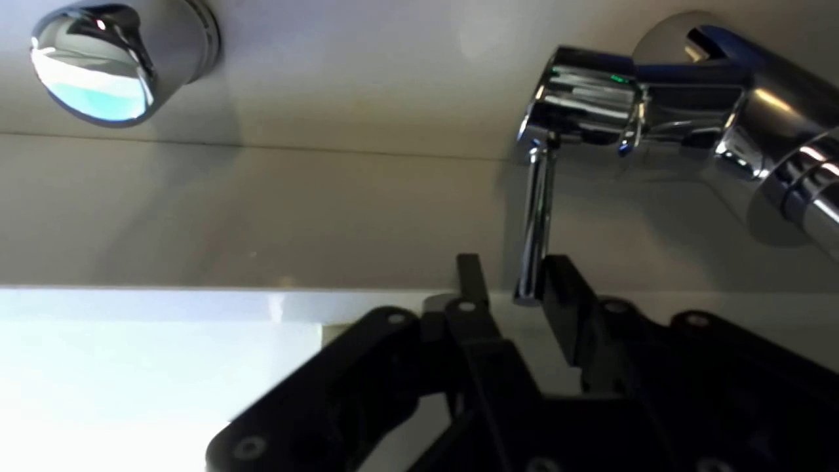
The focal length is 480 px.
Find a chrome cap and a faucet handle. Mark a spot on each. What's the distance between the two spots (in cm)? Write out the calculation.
Chrome cap: at (95, 66), depth ≈ 16.3 cm
Faucet handle: at (539, 209), depth ≈ 17.4 cm
Offset in the image plane ≈ 16.0 cm
Depth offset = 17.4 - 16.3 = 1.1 cm
Total distance = √(offset in the image plane² + depth offset²) = √(16.0² + 1.1²) = 16.0 cm
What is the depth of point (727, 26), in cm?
23.1
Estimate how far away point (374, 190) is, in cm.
23.4
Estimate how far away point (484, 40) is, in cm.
22.5
